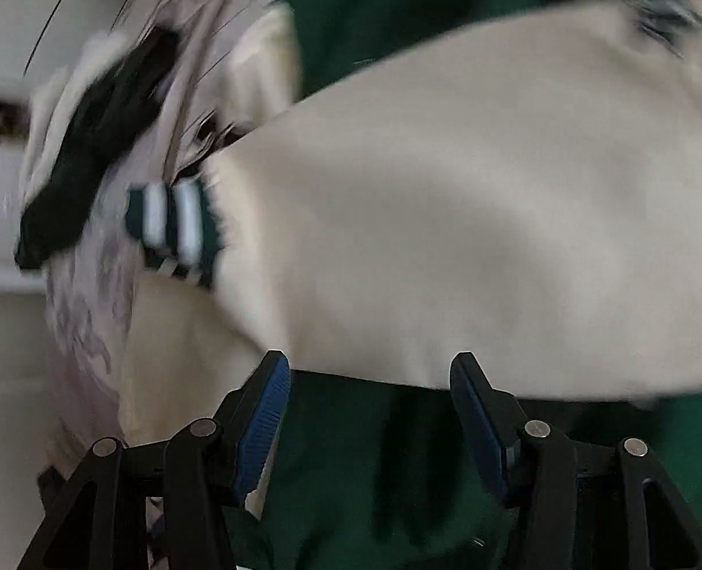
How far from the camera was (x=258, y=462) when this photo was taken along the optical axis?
0.081m

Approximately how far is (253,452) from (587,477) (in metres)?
0.083

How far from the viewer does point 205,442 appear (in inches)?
2.88

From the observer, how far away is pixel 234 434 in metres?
0.079

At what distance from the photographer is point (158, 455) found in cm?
7.3

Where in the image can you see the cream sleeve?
(514, 201)

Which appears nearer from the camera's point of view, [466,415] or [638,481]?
[638,481]

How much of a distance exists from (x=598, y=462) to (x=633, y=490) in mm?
14

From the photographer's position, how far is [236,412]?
0.087 meters

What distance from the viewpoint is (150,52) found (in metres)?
0.331

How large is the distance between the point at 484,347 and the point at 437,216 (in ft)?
0.199

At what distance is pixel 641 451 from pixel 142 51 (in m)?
0.582

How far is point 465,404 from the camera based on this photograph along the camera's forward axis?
0.094 meters

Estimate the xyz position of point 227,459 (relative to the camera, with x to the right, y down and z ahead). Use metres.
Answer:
(-0.030, 0.041, 0.071)

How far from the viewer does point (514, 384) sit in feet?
0.451

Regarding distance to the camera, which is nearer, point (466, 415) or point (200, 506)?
point (200, 506)

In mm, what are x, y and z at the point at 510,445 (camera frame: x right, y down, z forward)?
(36, 38, 68)
